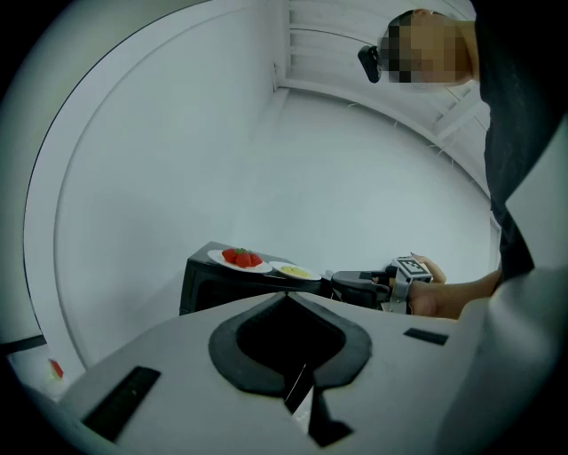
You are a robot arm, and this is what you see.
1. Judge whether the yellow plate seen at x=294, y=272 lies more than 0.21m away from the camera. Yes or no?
Yes
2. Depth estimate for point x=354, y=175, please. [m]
1.044m
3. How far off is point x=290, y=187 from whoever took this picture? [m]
1.034m
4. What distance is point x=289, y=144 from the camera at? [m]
1.072m
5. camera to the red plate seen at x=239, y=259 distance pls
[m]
0.269m
